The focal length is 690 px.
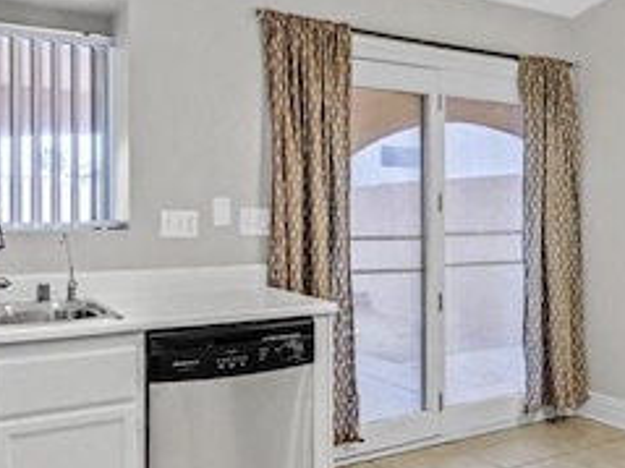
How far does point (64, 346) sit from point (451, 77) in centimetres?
259

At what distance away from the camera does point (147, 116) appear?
3.00 m

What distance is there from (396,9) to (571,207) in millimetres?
1695

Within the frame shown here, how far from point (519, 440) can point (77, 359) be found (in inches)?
106

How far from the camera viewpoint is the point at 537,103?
409 cm

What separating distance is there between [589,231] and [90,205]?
3002mm

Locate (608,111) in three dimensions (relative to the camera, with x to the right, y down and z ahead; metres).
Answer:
(1.80, -0.76, 4.15)

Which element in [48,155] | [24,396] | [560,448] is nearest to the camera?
[24,396]

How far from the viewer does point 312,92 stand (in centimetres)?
330

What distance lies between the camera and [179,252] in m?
3.09

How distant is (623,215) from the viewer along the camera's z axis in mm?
4081

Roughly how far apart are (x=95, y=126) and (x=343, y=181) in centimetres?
119

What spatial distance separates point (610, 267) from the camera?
4179mm

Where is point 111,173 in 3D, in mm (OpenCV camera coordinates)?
(-893, -274, 3056)

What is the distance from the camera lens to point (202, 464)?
8.11 ft

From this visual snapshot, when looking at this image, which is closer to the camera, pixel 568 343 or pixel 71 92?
pixel 71 92

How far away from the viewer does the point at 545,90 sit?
4.12 metres

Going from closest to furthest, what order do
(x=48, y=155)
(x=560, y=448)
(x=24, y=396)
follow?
(x=24, y=396)
(x=48, y=155)
(x=560, y=448)

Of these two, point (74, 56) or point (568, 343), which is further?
point (568, 343)

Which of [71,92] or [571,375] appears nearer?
[71,92]

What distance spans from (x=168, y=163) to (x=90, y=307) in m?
0.76

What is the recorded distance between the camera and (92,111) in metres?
3.08

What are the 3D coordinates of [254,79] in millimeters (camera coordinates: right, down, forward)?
(-270, -735, 3226)
